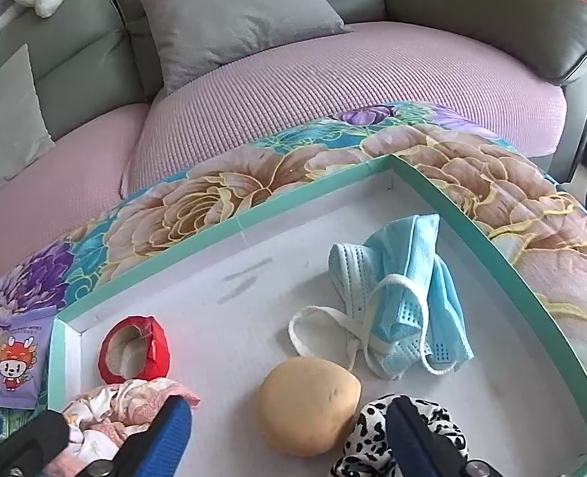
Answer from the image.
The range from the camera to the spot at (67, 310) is 22 centimetres.
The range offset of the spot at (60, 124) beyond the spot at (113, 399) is 58 centimetres.
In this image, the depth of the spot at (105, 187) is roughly 46 centimetres.
